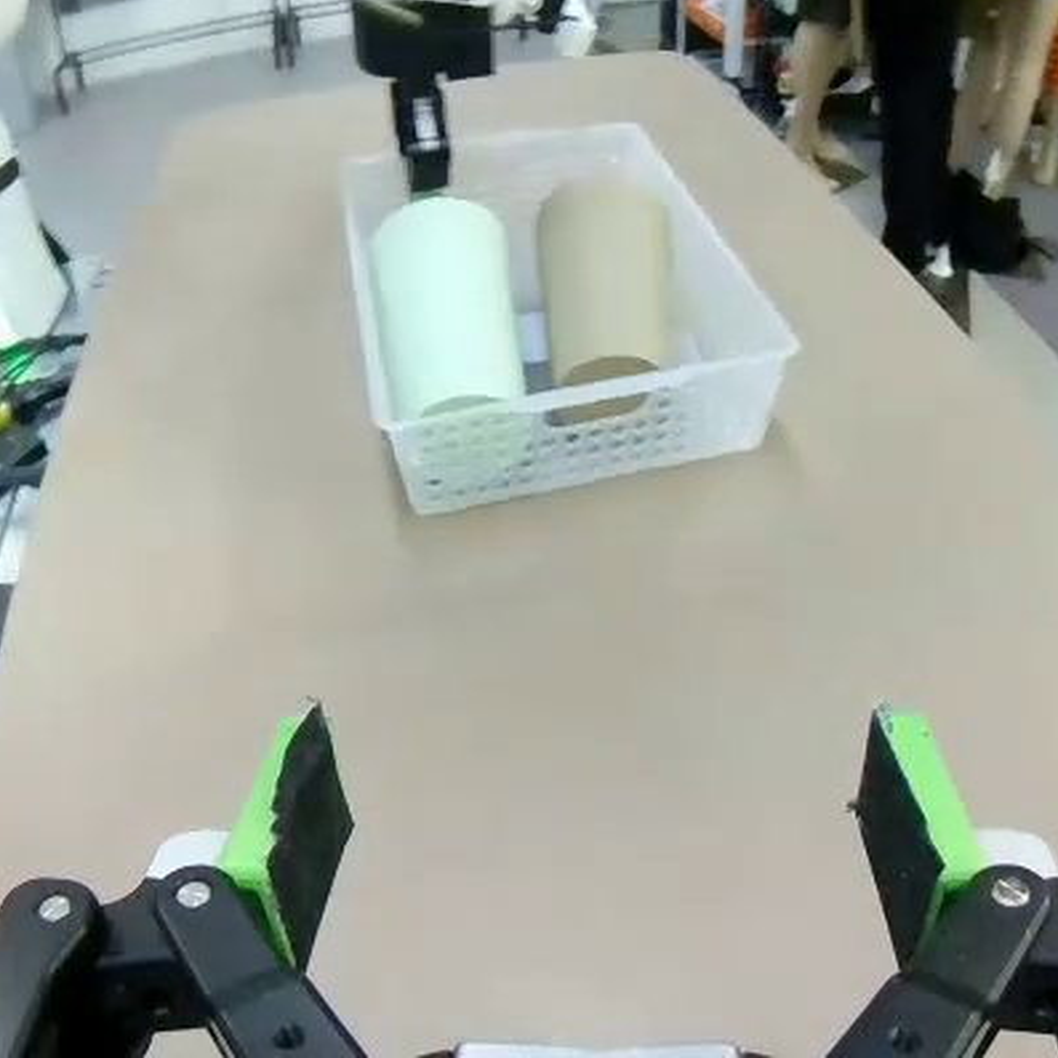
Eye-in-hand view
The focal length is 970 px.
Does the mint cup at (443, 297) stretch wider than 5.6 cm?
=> Yes.
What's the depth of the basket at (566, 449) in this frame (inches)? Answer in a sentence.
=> The distance from the camera to the basket at (566, 449) is 19.1 in.
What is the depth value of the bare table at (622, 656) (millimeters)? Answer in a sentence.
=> The depth of the bare table at (622, 656) is 427 mm.
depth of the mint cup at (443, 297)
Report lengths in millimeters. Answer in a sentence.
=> Along the camera's viewing axis, the mint cup at (443, 297) is 500 mm out.
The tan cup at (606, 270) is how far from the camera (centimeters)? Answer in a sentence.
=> The distance from the camera to the tan cup at (606, 270) is 51.5 cm.
